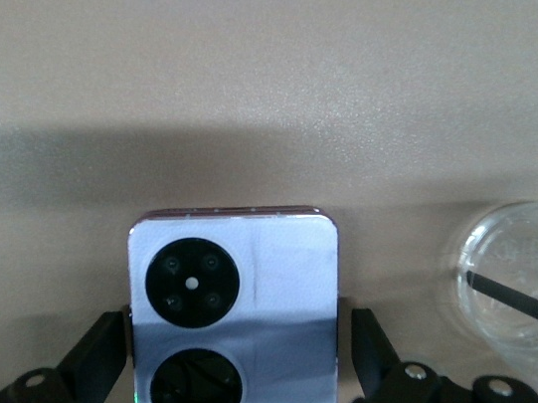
<question>Estimate the vertical offset, in the gripper frame, from the end-effector axis to the phone. (in mm)</question>
<answer>25 millimetres up relative to the gripper axis.</answer>
<question>Camera distance of the phone? (in mm)</question>
<answer>Maybe 134 millimetres.</answer>
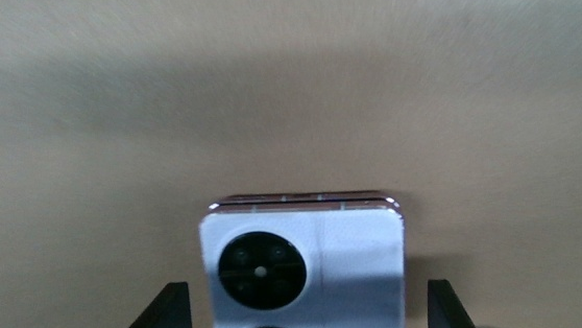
<question>Estimate the vertical offset, in the gripper frame, from the end-effector axis to the phone. (in mm)</question>
<answer>18 millimetres up relative to the gripper axis.</answer>
<question>Camera distance of the phone? (in mm)</question>
<answer>Maybe 140 millimetres.</answer>
